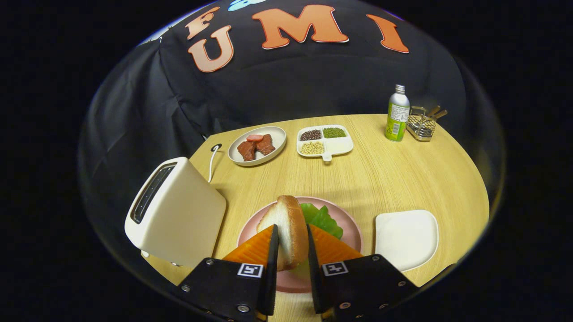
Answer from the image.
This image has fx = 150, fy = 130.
Say which is nearer to the lens: the point at (343, 155) or the point at (348, 236). The nearer one is the point at (348, 236).
What's the distance between the point at (194, 209) and the point at (242, 89)? It's about 68.1 centimetres.
Depth-wise, which is further back, the point at (252, 59) or the point at (317, 150)? It's the point at (252, 59).
Along the viewing direction, how far away is the point at (242, 89)? 61.4 centimetres from the camera.
